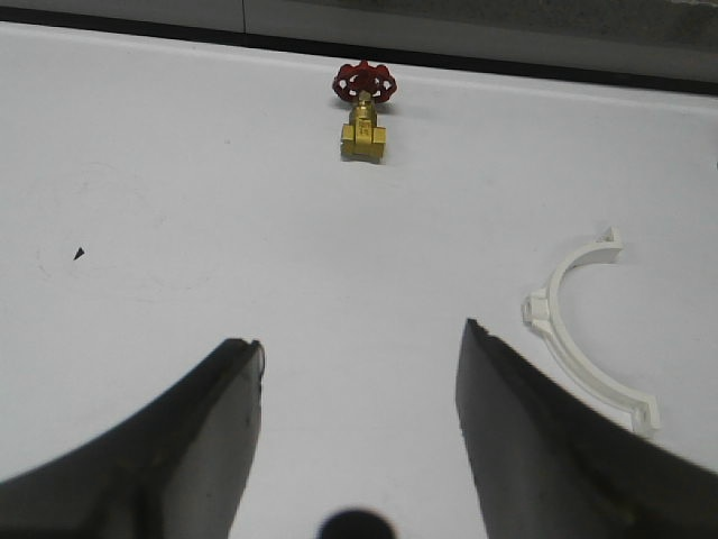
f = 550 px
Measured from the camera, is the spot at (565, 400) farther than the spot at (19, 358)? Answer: No
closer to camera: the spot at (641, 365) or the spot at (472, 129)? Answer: The spot at (641, 365)
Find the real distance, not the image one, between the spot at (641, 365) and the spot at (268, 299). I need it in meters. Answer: 0.251 meters
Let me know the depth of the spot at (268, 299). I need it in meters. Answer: 0.362 meters
